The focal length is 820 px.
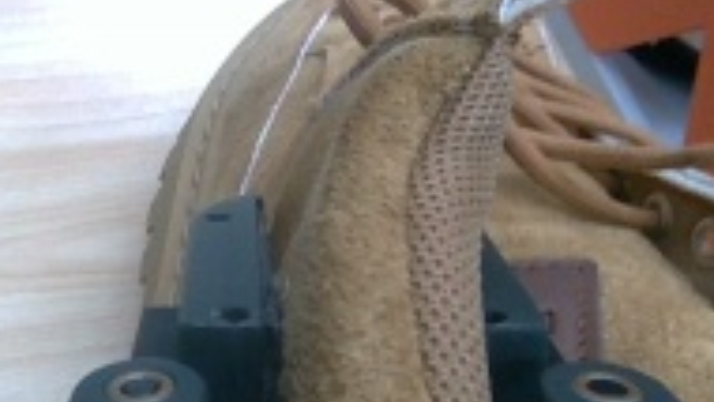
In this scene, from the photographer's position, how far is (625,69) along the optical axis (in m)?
0.336

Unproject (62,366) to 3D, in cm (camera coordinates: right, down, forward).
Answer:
(-8.4, 4.7, 22.2)

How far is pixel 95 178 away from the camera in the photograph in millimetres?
260

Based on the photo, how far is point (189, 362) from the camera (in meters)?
0.080

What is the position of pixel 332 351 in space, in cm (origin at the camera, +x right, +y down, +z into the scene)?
(-0.3, 1.5, 7.9)

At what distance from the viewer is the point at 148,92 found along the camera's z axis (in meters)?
0.286

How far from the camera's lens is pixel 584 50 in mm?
340

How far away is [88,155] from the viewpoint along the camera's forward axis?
0.264 metres

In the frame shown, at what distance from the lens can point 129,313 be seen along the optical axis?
0.774 feet

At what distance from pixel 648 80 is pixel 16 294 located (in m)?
0.249

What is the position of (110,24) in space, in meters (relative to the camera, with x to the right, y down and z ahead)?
(-0.091, -0.065, 0.301)

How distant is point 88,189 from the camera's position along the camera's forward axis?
0.257 meters

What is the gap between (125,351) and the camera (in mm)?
228
